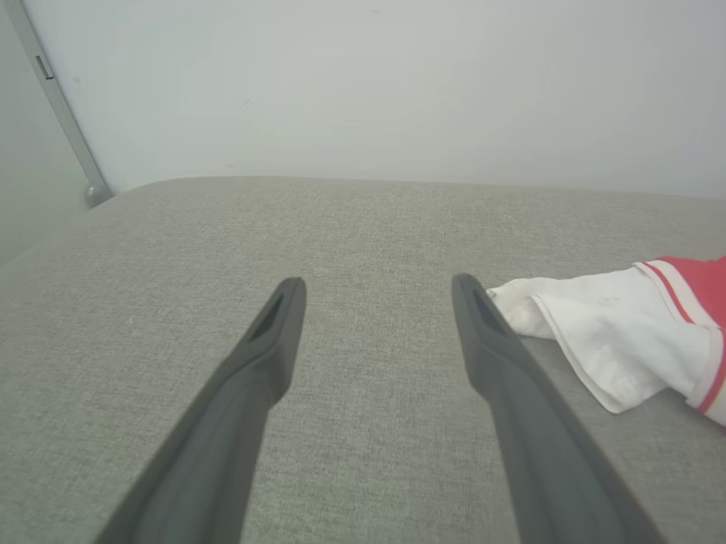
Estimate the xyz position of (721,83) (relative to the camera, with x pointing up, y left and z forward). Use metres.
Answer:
(0.253, -0.478, 0.428)

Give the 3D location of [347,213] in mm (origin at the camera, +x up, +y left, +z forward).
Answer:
(56, 15, 352)

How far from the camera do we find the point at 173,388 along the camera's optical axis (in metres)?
0.206

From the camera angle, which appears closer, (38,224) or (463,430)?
(463,430)

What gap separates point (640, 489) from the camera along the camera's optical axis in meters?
0.146

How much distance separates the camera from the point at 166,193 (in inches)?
17.03

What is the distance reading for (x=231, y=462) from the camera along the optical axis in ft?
0.219

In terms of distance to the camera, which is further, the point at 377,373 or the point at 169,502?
the point at 377,373

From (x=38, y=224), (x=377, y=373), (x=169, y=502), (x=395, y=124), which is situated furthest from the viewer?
(x=38, y=224)

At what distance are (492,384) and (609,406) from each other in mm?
141

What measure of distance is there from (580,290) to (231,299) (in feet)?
0.757

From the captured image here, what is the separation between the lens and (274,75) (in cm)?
55.5

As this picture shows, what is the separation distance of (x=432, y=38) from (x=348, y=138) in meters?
0.190

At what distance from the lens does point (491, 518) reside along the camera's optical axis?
0.145m

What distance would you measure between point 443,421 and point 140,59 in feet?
2.272

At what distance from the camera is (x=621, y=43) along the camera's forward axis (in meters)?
0.431

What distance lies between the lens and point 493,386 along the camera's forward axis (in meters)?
0.074

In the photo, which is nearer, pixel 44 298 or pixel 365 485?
pixel 365 485

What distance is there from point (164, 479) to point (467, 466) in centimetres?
13.7

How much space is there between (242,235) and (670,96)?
57.6 centimetres

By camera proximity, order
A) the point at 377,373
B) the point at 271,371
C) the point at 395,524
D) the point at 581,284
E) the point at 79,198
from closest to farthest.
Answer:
the point at 271,371 → the point at 395,524 → the point at 377,373 → the point at 581,284 → the point at 79,198

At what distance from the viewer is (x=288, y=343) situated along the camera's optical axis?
0.089 m

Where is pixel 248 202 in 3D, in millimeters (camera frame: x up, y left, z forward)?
(72, 118, 389)
